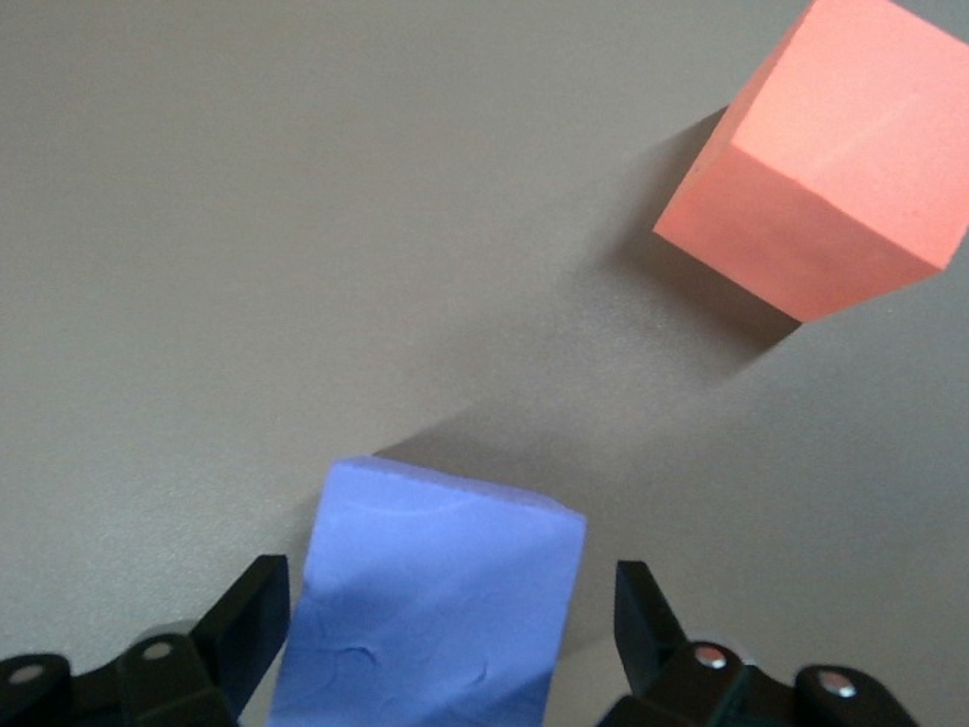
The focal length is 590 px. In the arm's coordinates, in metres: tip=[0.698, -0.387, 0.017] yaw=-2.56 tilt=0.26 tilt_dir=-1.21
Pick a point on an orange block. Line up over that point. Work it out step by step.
Orange block: at (825, 168)
Spot straight below the gripper: (452, 591)
Gap right in the picture: about 0.094 m
Gap up in the picture: about 0.105 m
Picture right, in the arm's axes = (cos(yaw), sin(yaw)) = (cos(-2.56), sin(-2.56)) = (-0.836, -0.549)
Picture up, in the arm's axes = (-sin(yaw), cos(yaw)) = (0.549, -0.836)
Move = gap right * picture right + gap up * picture up = 0.094 * (-0.836, -0.549) + 0.105 * (0.549, -0.836) = (-0.021, -0.139) m
Goal = tip + move = (0.698, -0.387) + (-0.021, -0.139) = (0.677, -0.526) m
Length of the move = sqrt((-0.021)^2 + (-0.139)^2) = 0.141 m
Lined up before moving (within 0.02 m)? 0.141 >= 0.02, so no
